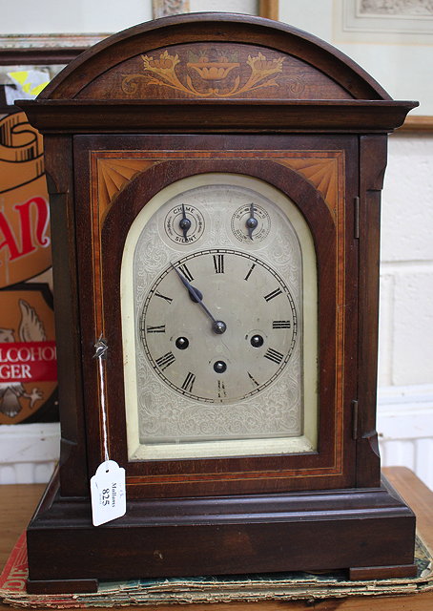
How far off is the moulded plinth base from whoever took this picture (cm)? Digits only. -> 64.3
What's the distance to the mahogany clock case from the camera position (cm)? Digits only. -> 62.6
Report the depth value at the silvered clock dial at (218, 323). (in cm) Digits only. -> 64.9
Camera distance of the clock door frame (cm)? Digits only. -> 64.7
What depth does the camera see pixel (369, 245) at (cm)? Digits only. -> 64.4
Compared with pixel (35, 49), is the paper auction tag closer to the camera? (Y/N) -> Y
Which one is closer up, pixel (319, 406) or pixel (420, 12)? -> pixel (319, 406)
